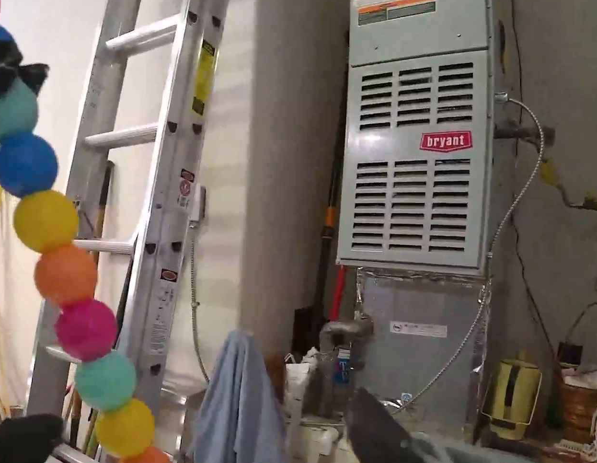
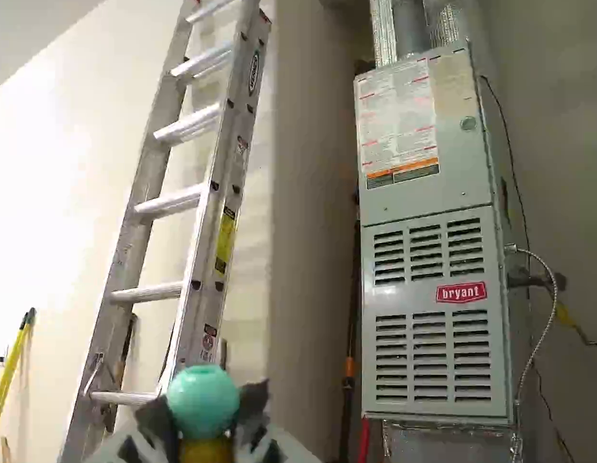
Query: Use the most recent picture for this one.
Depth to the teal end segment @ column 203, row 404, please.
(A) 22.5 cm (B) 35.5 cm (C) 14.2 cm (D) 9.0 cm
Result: (D) 9.0 cm
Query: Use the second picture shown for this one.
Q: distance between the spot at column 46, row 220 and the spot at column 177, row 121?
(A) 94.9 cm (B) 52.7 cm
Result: (A) 94.9 cm
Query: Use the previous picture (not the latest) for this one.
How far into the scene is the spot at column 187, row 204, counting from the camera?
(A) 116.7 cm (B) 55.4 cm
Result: (A) 116.7 cm
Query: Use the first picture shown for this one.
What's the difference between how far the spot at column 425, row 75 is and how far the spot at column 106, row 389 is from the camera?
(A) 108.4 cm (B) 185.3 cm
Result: (A) 108.4 cm
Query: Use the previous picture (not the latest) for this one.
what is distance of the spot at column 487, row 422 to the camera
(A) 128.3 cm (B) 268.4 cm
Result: (A) 128.3 cm
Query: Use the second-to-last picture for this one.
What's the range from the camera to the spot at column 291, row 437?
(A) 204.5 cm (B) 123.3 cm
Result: (B) 123.3 cm
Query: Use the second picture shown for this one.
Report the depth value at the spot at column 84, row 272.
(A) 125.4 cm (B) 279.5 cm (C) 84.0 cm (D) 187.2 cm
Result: (D) 187.2 cm
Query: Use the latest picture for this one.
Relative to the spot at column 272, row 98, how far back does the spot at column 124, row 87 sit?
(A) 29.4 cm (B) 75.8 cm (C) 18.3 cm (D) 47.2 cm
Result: (D) 47.2 cm
